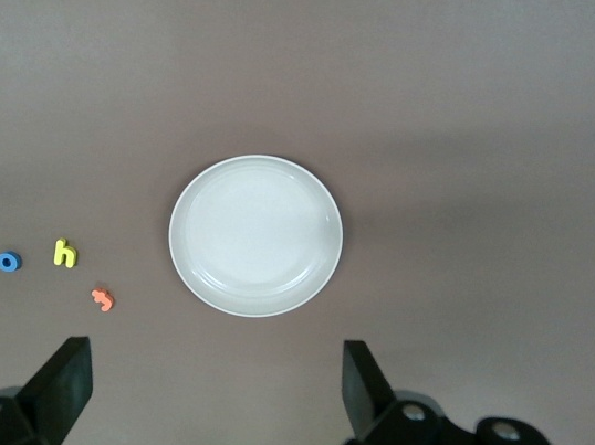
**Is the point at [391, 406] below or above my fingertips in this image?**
below

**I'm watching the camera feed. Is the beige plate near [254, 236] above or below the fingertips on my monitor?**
above

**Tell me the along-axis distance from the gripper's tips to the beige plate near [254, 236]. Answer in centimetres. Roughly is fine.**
34

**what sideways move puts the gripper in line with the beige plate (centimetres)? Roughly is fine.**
2 right

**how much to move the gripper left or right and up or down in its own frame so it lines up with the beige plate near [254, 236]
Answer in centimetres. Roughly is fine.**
2 right, then 3 down

